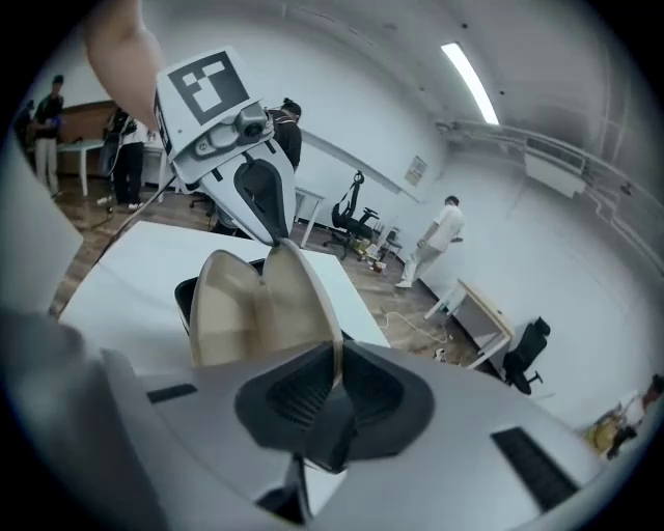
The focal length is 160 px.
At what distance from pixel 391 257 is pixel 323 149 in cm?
264.4

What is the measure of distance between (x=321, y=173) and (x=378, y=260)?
1.869 m

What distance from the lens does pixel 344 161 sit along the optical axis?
2401 mm

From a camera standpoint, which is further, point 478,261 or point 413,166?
point 413,166

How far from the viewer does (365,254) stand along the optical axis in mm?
2956

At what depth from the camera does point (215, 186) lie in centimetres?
11.9

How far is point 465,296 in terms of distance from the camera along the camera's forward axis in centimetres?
231.8

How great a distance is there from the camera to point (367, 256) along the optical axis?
2.932m

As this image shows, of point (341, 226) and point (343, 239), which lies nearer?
point (341, 226)

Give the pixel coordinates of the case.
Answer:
[243, 307]

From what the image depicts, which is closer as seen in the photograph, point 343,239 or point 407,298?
point 407,298

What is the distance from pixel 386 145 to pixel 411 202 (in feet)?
4.720

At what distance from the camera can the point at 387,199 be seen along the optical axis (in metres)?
3.090

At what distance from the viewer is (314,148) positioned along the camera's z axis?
2136 mm

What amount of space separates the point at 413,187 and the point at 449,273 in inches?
77.63

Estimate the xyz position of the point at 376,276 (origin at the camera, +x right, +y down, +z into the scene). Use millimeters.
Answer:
(634, 206, 2489)

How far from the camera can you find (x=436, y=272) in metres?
2.936

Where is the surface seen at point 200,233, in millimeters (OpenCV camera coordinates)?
(-348, -76, 325)
